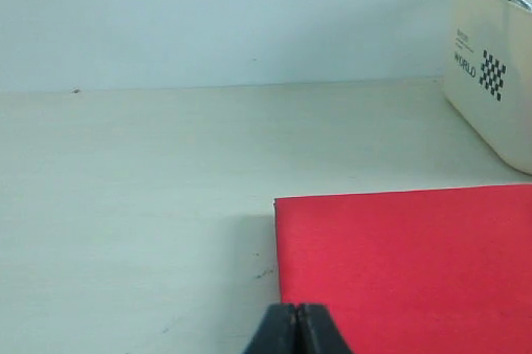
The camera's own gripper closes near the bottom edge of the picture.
Is the gripper going to be short of the red cloth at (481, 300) even after moving 500 mm in the direction it points? (Y/N)

N.

Relative to the hand, does the red cloth fall on the left or right?

Right!

